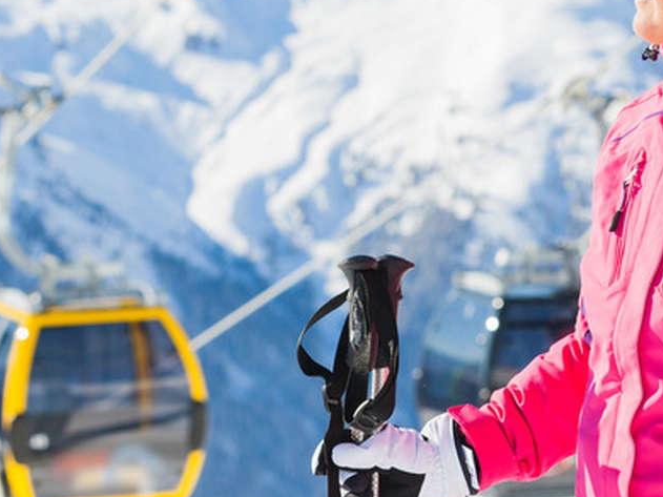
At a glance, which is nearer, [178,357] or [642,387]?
[642,387]

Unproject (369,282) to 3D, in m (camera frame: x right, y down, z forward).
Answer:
(0.05, 0.04, 2.28)

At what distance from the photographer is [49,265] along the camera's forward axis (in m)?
12.3

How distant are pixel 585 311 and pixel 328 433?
355mm

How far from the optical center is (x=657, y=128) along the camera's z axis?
7.01ft

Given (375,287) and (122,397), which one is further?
(122,397)

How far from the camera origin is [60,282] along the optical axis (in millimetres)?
12931

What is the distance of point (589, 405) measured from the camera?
218cm

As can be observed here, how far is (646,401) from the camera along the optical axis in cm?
200

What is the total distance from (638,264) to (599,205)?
0.18 metres

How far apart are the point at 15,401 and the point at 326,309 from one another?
31.6 feet

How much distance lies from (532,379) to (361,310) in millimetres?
255

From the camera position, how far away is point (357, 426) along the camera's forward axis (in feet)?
7.52

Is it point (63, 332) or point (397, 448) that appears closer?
point (397, 448)

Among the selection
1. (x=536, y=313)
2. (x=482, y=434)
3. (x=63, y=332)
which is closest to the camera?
(x=482, y=434)

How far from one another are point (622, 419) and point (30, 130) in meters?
10.1

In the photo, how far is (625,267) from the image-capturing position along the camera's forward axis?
2.09 metres

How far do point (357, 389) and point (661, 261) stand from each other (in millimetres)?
467

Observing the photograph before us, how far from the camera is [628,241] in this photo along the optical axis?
211cm

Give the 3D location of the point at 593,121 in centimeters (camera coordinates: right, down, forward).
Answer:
(202, -98, 1396)

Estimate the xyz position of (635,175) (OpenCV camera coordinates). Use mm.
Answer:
(361, -86, 2153)

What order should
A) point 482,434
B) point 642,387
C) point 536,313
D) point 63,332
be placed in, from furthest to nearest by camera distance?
1. point 536,313
2. point 63,332
3. point 482,434
4. point 642,387

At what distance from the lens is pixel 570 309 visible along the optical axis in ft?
47.5
